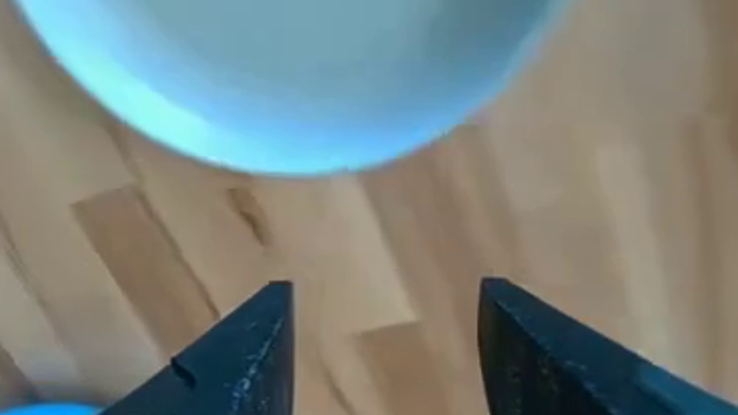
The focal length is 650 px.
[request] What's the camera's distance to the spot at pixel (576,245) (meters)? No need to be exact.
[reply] 0.27 m
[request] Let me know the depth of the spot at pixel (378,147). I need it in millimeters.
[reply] 230 mm
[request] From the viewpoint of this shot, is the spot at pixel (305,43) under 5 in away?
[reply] no
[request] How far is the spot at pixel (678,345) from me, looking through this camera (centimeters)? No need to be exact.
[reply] 28 cm
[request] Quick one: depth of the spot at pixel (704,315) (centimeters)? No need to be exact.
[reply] 27 cm
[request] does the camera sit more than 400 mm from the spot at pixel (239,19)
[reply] no
